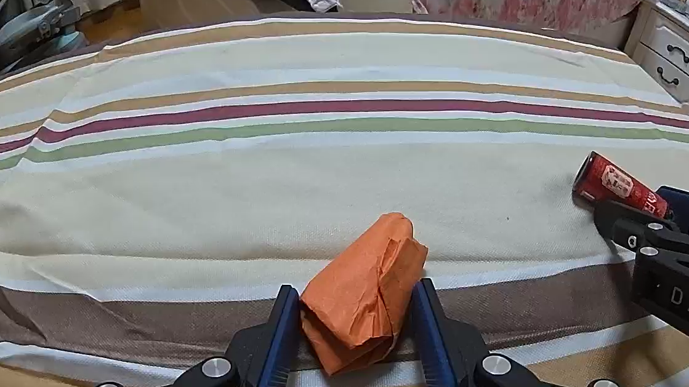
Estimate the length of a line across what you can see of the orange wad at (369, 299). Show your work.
Physical span ≈ 3.2 cm
Opposite edges: (333, 259), (399, 332)
Span in pixels = √((399 - 333)² + (332 - 259)²) = 98 px
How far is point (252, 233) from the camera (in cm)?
15.1
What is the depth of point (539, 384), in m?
0.07
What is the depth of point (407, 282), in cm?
12.1
